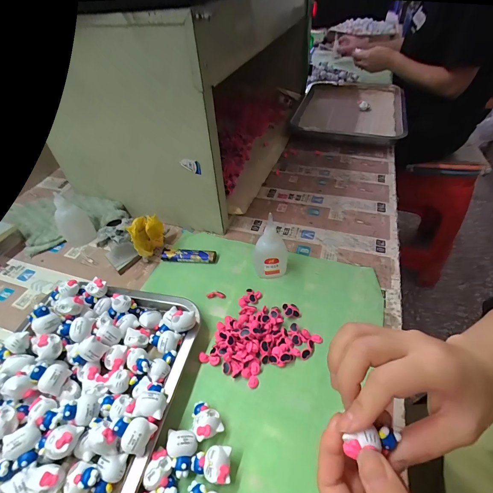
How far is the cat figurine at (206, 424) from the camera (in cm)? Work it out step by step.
Edge pixels: (201, 402), (201, 442)
Real size: about 3.7 cm
Size in pixels = 442 - 402 = 40 px
Focal length: about 290 px
Depth = focal length * real size / size in pixels = 290 * 3.7 / 40 = 26.8 cm
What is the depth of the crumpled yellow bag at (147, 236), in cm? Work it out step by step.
Edge pixels: (145, 215), (145, 258)
Real size: about 6.1 cm
Size in pixels = 258 - 215 = 43 px
Depth = focal length * real size / size in pixels = 290 * 6.1 / 43 = 41.1 cm
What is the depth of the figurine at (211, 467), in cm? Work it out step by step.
Edge pixels: (191, 465), (230, 465)
Real size: about 3.3 cm
Size in pixels = 230 - 191 = 39 px
Depth = focal length * real size / size in pixels = 290 * 3.3 / 39 = 24.5 cm
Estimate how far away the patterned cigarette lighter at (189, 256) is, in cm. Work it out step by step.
Edge pixels: (161, 254), (216, 257)
Real size: about 8.1 cm
Size in pixels = sqrt((216 - 161)^2 + (257 - 254)^2) = 55 px
Depth = focal length * real size / size in pixels = 290 * 8.1 / 55 = 42.7 cm
